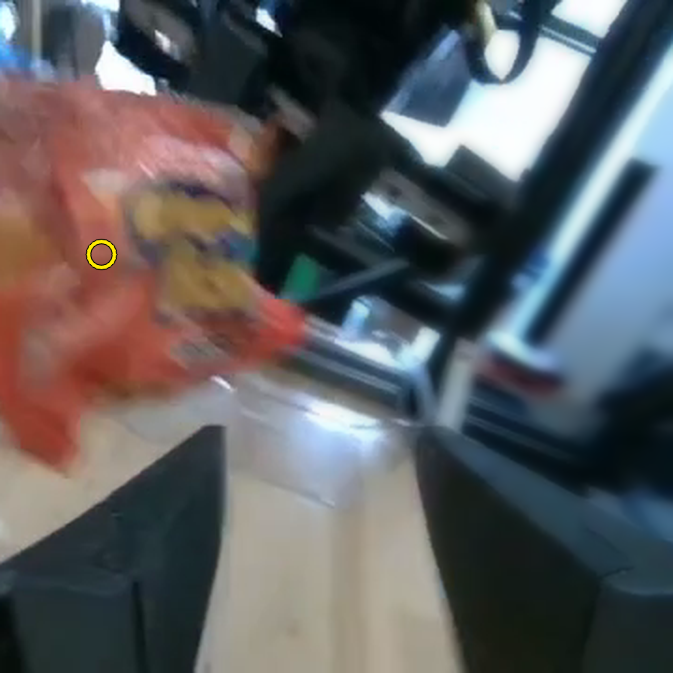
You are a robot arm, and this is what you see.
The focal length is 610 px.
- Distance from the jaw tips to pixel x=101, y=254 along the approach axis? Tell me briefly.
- About 6.7 cm, forward only.
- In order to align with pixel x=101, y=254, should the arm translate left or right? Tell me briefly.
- left
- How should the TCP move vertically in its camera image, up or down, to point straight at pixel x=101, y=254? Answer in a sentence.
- Head up to aim at pixel x=101, y=254.
